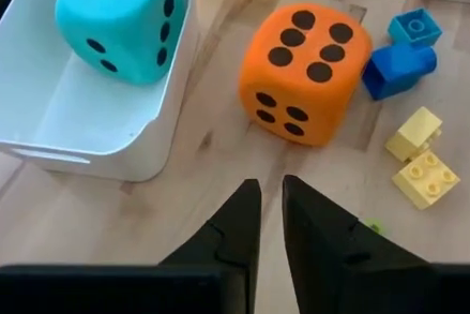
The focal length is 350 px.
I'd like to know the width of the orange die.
Around 3.0 inches
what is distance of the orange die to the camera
Around 8.8 inches
